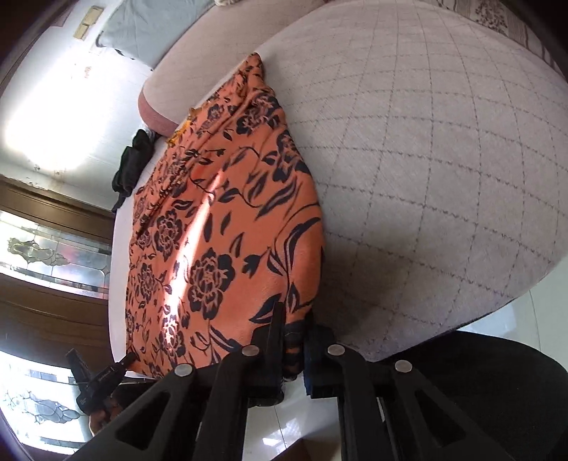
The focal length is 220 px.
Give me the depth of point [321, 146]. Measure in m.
0.184

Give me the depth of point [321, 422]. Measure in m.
0.553

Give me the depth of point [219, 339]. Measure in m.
0.179

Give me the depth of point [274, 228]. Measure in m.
0.167

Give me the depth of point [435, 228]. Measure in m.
0.115

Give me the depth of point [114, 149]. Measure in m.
0.841

